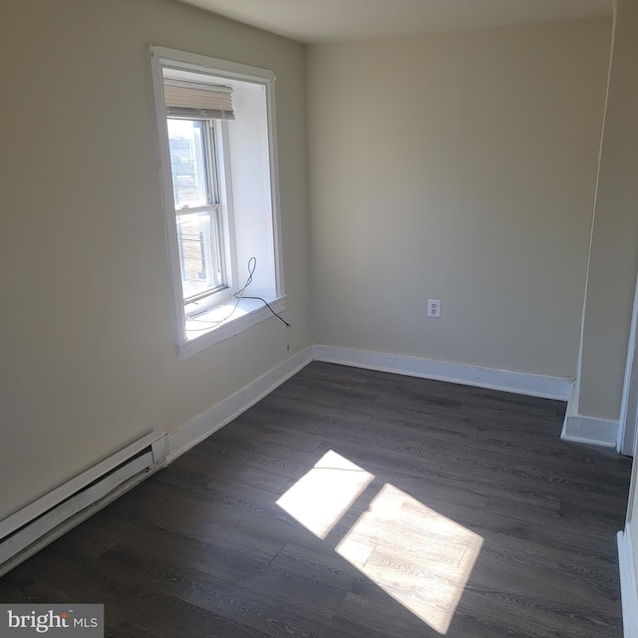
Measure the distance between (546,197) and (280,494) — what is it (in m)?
2.17

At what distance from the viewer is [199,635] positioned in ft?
5.89

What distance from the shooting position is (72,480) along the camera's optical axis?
89.4 inches

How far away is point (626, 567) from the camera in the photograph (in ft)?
6.39

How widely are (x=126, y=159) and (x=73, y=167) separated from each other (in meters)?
0.27

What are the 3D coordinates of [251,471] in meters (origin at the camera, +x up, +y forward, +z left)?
(-0.73, 2.71, 0.32)

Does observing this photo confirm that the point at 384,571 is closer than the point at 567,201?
Yes

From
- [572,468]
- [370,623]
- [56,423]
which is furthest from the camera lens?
[572,468]

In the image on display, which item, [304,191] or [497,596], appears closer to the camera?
[497,596]

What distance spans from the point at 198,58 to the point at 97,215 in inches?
37.7

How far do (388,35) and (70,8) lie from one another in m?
1.84

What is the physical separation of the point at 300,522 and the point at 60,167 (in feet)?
5.48

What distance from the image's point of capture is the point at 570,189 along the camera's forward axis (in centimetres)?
312

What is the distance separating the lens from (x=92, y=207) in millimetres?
2242

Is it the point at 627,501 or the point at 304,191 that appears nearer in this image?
the point at 627,501

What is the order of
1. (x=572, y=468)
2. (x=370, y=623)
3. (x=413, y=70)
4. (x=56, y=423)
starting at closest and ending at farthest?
1. (x=370, y=623)
2. (x=56, y=423)
3. (x=572, y=468)
4. (x=413, y=70)

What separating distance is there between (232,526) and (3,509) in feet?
2.78

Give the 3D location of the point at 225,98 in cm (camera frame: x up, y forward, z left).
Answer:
(123, 316, 52)

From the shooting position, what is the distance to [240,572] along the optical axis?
206 centimetres

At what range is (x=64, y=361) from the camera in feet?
7.22

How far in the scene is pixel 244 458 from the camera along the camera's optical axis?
111 inches

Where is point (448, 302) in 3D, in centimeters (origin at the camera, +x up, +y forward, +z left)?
(10, 360, -82)

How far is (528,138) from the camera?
3.14 meters
